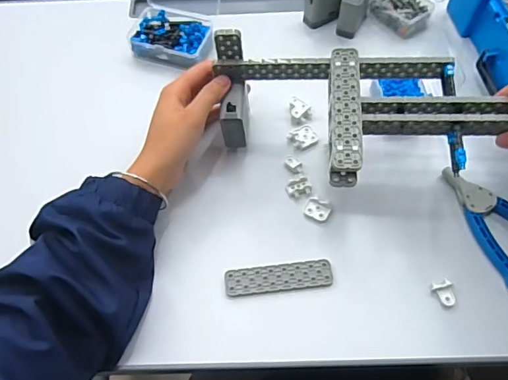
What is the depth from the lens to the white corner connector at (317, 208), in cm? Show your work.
Opposite edges: (304, 204), (330, 216)
Actual size parallel to the image plane ≈ 2.8 cm
Size in the image = sqrt((330 - 304)^2 + (216 - 204)^2) = 29 px
Focal length ≈ 460 px
Distance from the camera = focal length * actual size / size in the image = 460 * 2.8 / 29 = 44.4 cm
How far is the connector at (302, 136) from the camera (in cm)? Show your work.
Opposite edges: (290, 144), (314, 130)
Actual size parallel to the image plane ≈ 3.1 cm
Size in the image = sqrt((314 - 290)^2 + (144 - 130)^2) = 28 px
Distance from the camera = focal length * actual size / size in the image = 460 * 3.1 / 28 = 50.9 cm
